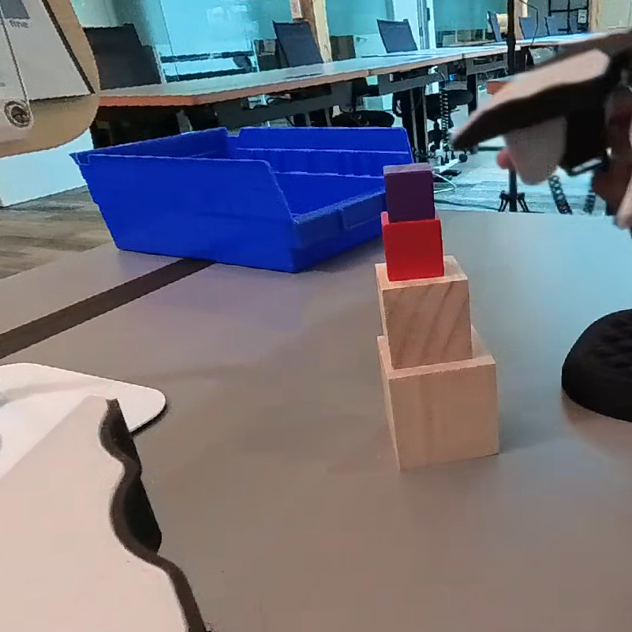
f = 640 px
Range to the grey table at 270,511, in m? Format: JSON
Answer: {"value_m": 0.289}
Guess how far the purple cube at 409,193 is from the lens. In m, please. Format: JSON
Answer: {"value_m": 0.272}
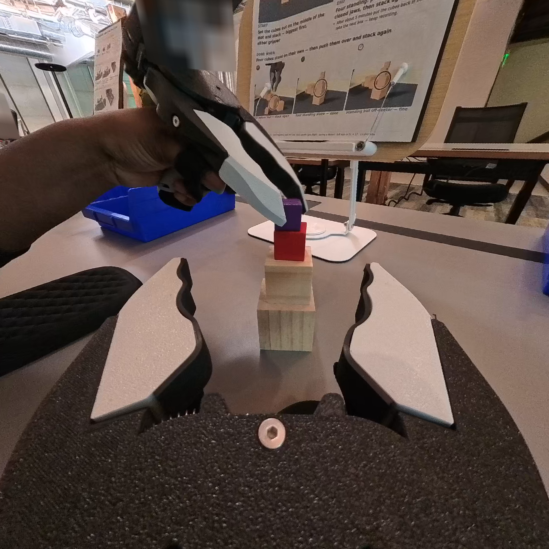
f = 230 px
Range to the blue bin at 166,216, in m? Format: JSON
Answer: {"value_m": 0.465}
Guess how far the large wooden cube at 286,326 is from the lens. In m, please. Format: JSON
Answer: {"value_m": 0.206}
